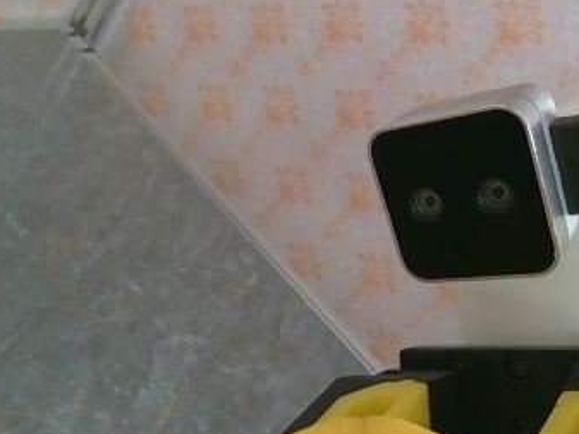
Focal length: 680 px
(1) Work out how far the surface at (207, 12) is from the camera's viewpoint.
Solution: 80.5cm
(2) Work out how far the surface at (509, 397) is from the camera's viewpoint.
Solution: 15.7cm
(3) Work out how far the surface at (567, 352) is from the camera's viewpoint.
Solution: 15.0cm
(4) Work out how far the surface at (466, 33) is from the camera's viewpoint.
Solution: 65.4cm
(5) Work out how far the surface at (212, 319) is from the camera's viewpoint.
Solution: 63.5cm
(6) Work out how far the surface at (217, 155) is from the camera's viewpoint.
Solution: 84.9cm
